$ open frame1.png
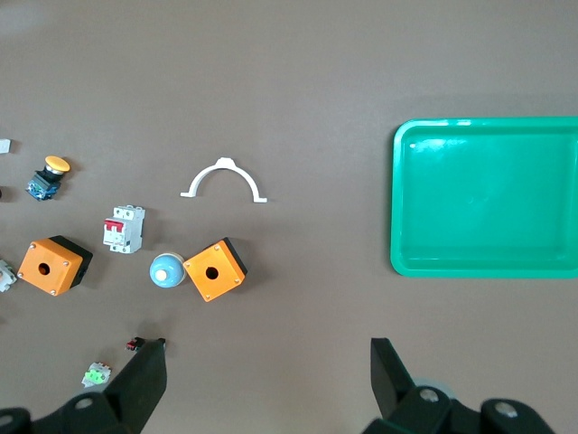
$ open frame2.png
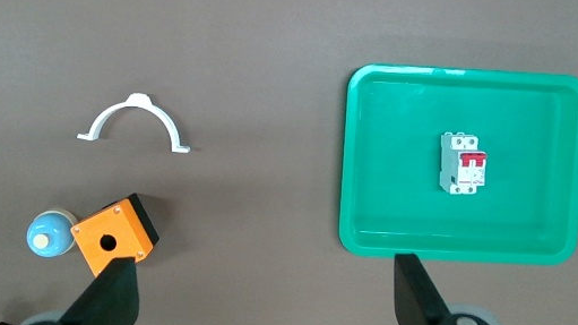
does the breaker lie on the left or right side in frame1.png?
left

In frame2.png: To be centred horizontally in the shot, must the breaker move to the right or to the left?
left

